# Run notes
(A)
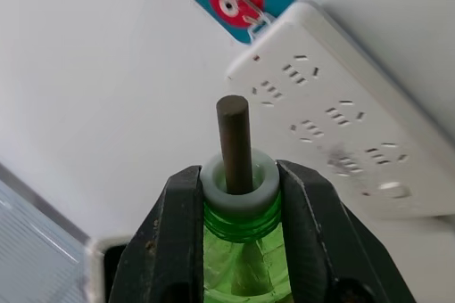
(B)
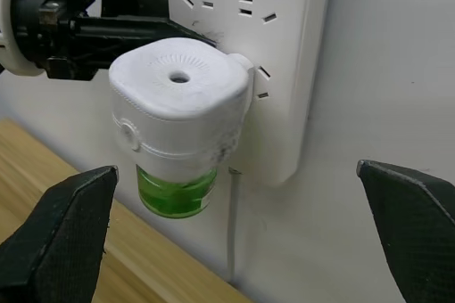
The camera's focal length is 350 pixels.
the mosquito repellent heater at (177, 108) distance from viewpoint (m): 0.119
